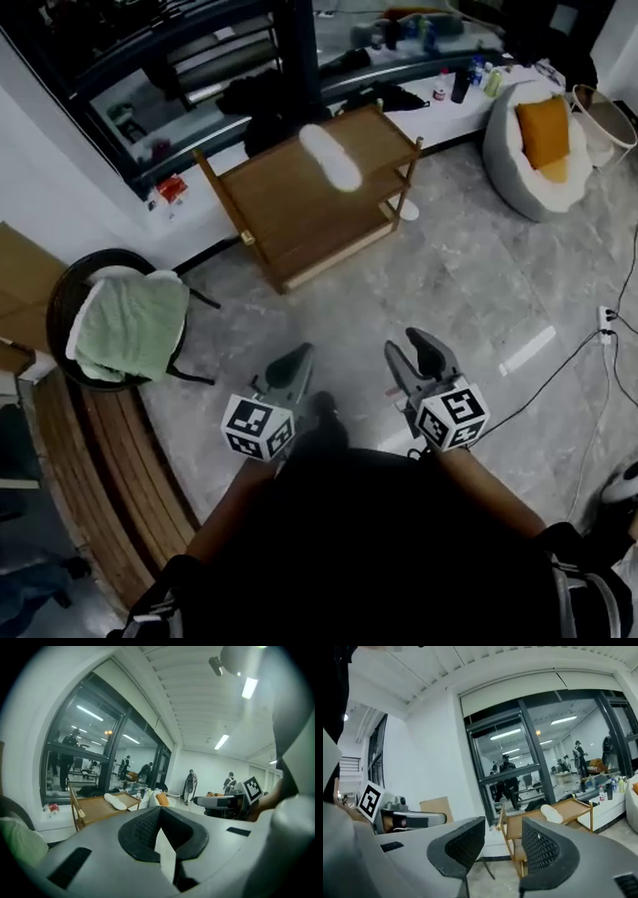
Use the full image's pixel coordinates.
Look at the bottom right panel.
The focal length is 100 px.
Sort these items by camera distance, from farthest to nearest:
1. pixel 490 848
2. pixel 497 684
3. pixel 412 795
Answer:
pixel 412 795 → pixel 497 684 → pixel 490 848

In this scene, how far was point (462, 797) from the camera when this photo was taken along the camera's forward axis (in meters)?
1.16

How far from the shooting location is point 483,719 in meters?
1.35

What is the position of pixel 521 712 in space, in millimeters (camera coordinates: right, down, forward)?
(545, -836, 1145)

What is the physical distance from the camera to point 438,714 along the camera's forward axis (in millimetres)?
1341

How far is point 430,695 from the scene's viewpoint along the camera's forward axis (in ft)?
4.65

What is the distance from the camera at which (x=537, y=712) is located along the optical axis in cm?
266.8

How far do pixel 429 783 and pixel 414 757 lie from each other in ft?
1.79

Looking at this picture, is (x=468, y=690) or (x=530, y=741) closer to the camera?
(x=530, y=741)

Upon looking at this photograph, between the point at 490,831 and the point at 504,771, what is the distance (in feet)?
2.73

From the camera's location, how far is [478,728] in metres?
1.38

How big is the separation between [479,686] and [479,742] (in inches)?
37.35

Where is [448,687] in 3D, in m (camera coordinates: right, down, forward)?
(-0.593, -1.379, 1.305)

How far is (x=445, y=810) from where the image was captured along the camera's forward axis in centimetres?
127.1

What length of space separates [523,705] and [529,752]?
2.242 feet

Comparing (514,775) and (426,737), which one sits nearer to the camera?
(514,775)

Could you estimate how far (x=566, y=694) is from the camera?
103.7 centimetres
